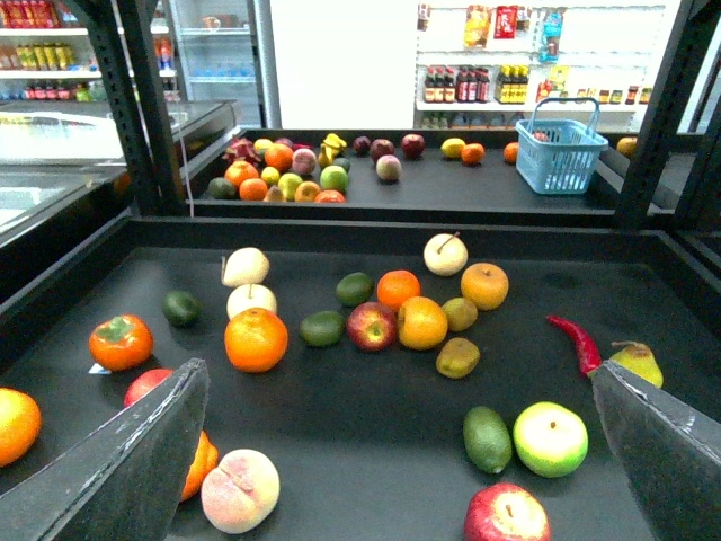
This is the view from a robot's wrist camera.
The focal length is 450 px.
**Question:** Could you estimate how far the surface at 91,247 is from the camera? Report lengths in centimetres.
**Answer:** ~90.4 cm.

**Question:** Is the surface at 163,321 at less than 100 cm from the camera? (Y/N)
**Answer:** Y.

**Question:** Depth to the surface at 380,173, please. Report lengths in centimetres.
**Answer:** ~162.6 cm.

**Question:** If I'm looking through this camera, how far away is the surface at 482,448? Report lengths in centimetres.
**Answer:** ~53.3 cm.

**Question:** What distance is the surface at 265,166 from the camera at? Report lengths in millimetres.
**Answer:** ~1710 mm.

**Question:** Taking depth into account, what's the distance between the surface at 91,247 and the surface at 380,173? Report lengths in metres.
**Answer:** ~1.000 m.

